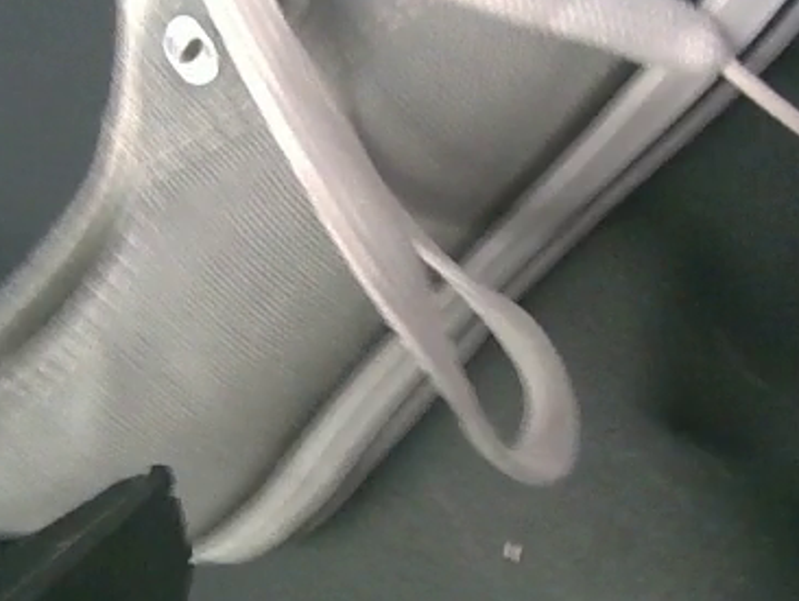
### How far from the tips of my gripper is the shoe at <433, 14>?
7.2 centimetres.

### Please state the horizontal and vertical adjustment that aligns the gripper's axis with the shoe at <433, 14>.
1.1 centimetres to the left, then 4.4 centimetres up.

